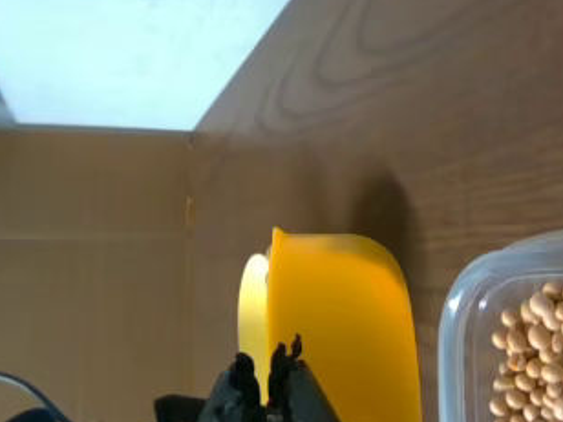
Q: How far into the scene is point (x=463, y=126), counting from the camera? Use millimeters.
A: I'd say 337 mm.
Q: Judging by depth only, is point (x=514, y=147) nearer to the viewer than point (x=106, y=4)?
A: Yes
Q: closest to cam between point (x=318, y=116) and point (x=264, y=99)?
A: Point (x=318, y=116) is nearer the lens.
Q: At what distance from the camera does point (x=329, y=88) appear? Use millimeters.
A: The depth is 522 mm.
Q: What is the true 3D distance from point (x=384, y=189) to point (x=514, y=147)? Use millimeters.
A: Approximately 134 mm.
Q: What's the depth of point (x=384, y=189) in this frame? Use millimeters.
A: It's roughly 424 mm from the lens.
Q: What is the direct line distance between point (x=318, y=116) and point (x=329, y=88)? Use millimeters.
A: Roughly 32 mm.
